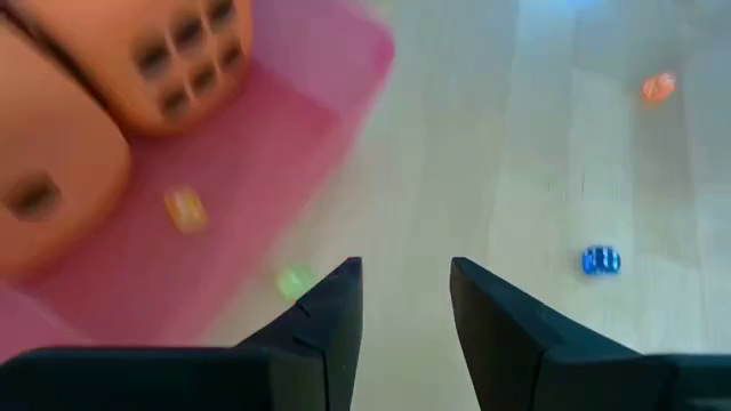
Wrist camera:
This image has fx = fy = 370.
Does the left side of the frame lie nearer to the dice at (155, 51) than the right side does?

yes

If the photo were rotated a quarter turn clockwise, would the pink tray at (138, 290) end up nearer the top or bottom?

top

